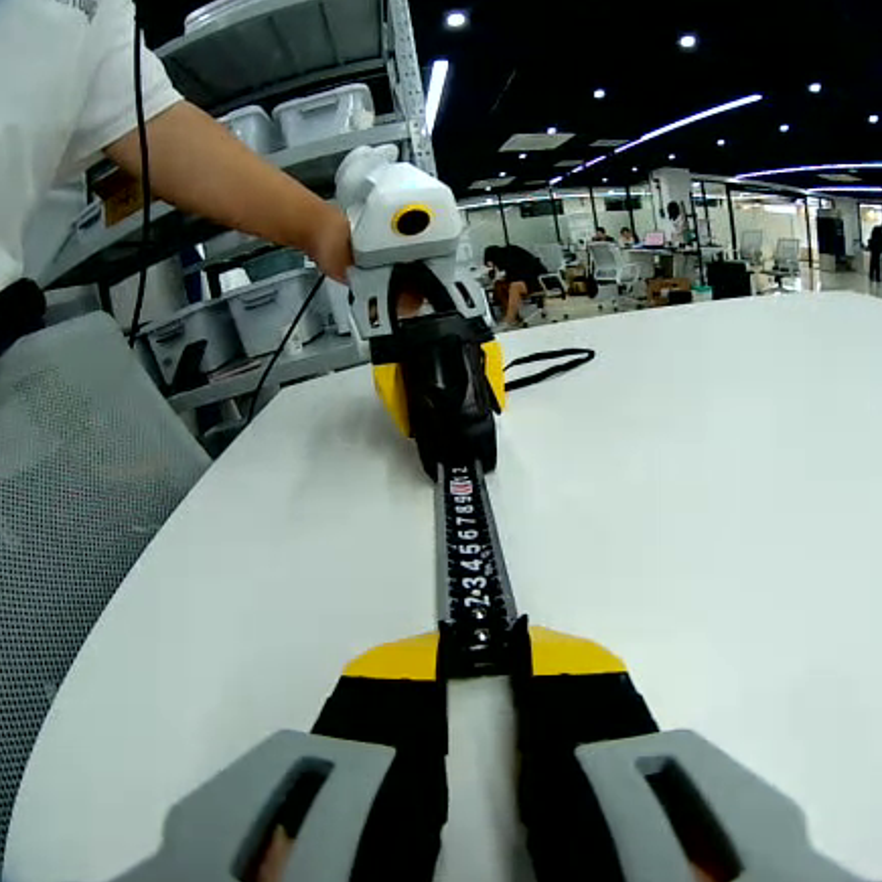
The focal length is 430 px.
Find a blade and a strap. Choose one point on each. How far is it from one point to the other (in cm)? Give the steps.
Blade: at (477, 607), depth ≈ 13.0 cm
Strap: at (582, 355), depth ≈ 42.8 cm
Gap in the image plane ≈ 16.7 cm
Depth gap = 42.8 - 13.0 = 29.8 cm
Straight-line distance = √(gap in the image plane² + depth gap²) = √(16.7² + 29.8²) = 34.2 cm
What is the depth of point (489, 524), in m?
0.173
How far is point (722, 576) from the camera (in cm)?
13.1
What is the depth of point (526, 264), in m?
3.963
